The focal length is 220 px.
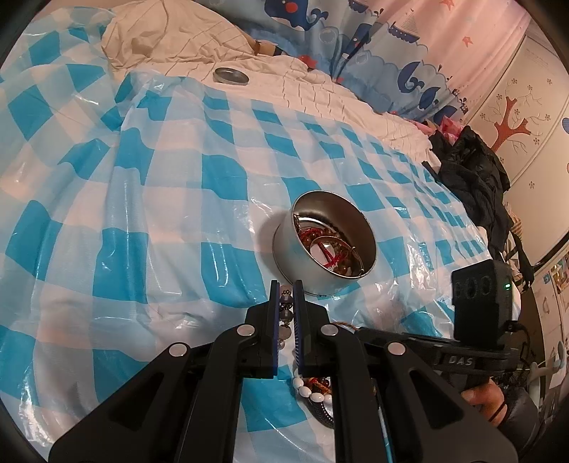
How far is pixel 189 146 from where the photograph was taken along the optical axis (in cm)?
21.8

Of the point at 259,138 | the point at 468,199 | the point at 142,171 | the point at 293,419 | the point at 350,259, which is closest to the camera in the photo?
the point at 293,419

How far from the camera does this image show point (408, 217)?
370mm

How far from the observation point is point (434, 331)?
22.3 cm

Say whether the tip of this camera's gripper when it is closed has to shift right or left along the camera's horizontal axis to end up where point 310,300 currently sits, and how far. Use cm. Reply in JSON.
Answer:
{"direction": "right", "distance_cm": 2.8}

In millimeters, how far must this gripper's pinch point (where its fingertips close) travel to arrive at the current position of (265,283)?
63

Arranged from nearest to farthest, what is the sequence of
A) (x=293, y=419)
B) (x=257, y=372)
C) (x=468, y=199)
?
(x=257, y=372) → (x=293, y=419) → (x=468, y=199)

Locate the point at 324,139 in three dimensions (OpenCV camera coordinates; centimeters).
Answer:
(8.5, -18.8, 41.1)

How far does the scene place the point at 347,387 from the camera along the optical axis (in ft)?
0.16

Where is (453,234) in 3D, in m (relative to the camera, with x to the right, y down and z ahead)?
(0.446, 0.008, 0.446)

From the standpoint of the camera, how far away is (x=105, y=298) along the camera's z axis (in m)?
0.12

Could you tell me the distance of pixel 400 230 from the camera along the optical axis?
0.978 feet

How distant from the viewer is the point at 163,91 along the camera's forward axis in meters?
0.23

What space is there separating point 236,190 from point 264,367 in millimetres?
191

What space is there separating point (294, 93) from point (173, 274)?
2.136 ft

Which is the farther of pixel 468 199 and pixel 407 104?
pixel 407 104

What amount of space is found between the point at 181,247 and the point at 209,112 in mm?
252

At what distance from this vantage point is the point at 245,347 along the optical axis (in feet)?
0.24

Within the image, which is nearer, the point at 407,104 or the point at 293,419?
the point at 293,419

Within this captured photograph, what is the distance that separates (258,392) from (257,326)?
0.08 m

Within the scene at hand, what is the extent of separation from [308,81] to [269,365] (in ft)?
2.97

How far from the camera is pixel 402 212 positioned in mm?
373

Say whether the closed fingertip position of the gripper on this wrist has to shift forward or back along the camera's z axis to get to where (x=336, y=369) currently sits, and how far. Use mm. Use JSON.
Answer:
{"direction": "back", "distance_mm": 71}

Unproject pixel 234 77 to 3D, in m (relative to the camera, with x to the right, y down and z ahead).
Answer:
(-0.131, -0.424, 0.484)

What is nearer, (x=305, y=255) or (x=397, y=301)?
(x=305, y=255)

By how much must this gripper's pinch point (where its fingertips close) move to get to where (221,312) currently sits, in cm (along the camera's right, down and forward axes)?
(-4.5, 2.6, 2.1)

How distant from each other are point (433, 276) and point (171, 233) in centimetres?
39.5
